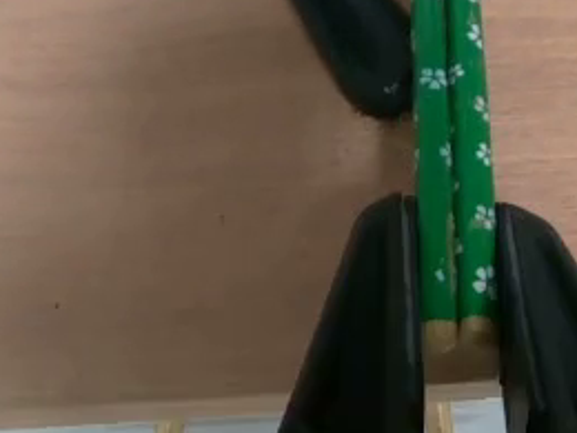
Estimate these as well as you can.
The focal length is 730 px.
**What's the z-distance of pixel (x=298, y=92) from the camera? (in cm) Return JSON.**
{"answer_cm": 18.3}

**Is pixel (x=436, y=183) more in the foreground than pixel (x=338, y=227)? Return JSON.**
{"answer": true}

**Under 9cm from the camera, the chopsticks at pixel (x=451, y=92)? Return JSON.**
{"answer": false}

**Give me the range from the camera to pixel (x=105, y=316). (in cm) Return JSON.**
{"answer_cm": 16.7}

**Estimate how far from the lens pixel (x=385, y=78) is. (in cm) Return JSON.**
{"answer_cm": 17.0}

